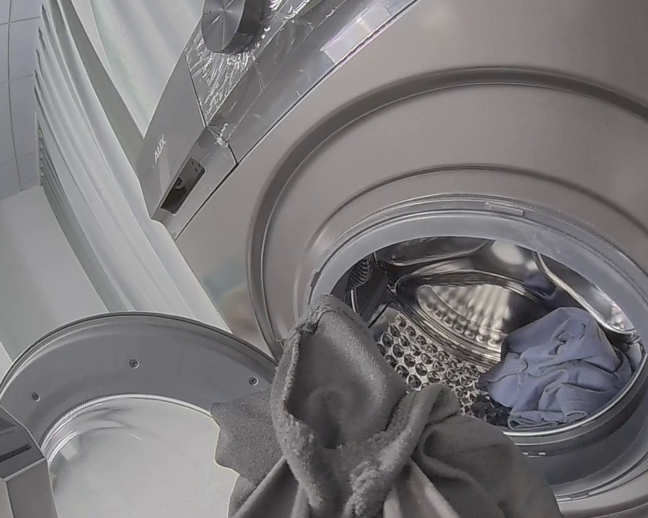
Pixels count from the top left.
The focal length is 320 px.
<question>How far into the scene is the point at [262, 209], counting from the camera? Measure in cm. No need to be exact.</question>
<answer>27cm</answer>
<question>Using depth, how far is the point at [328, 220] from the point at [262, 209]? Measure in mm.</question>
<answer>62mm</answer>
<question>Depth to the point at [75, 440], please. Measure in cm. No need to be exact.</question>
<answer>27cm</answer>
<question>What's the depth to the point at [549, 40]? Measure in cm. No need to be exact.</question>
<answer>10cm</answer>
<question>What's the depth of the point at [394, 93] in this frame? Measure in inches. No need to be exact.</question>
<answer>6in</answer>
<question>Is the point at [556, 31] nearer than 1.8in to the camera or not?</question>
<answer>nope</answer>
